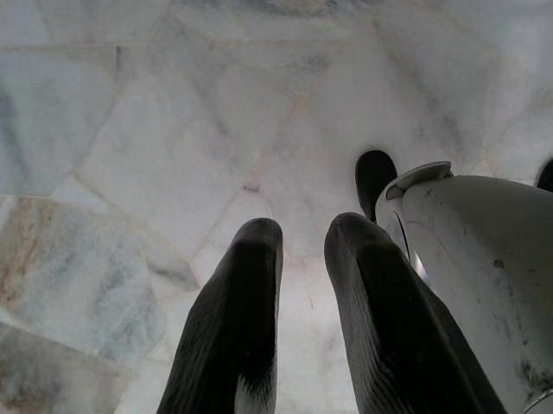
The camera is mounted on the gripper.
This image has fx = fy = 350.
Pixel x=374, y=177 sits 60.8 centimetres from the camera.
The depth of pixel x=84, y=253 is 74.7 centimetres.
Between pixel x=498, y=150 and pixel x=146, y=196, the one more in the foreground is pixel x=498, y=150.
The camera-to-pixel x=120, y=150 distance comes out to 70.0 centimetres.
